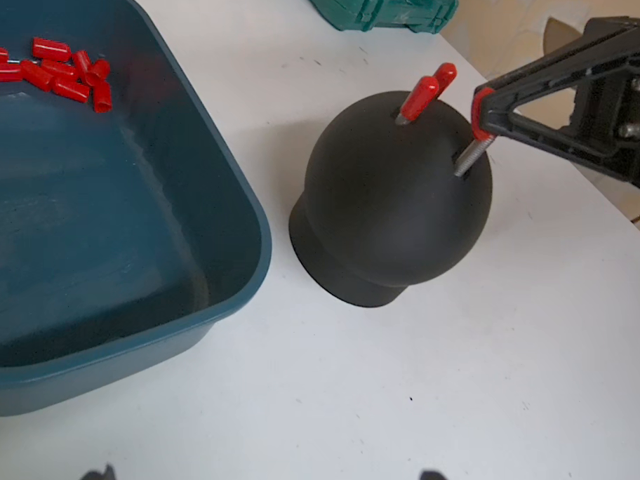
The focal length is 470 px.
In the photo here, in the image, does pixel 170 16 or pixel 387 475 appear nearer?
pixel 387 475

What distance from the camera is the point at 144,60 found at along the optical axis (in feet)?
0.97

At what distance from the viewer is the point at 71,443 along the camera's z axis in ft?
0.64

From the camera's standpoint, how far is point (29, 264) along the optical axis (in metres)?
0.23

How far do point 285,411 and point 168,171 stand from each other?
0.16 m

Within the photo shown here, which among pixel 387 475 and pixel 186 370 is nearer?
pixel 186 370

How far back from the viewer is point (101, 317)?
23.3 centimetres

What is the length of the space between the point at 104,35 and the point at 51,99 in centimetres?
5.7

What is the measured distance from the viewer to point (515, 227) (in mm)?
497

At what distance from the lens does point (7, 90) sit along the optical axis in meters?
0.28

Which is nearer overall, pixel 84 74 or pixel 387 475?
pixel 387 475

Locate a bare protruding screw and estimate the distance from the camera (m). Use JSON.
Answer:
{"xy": [467, 159], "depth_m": 0.285}

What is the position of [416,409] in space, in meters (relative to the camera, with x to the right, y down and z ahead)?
(0.058, 0.098, 0.303)

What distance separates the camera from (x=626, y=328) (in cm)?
48.2

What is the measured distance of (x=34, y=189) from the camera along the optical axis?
0.832 ft

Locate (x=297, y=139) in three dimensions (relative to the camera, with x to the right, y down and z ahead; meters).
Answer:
(-0.022, -0.083, 0.409)

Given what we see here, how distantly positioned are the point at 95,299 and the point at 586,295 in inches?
17.56

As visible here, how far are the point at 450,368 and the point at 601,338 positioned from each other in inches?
7.64
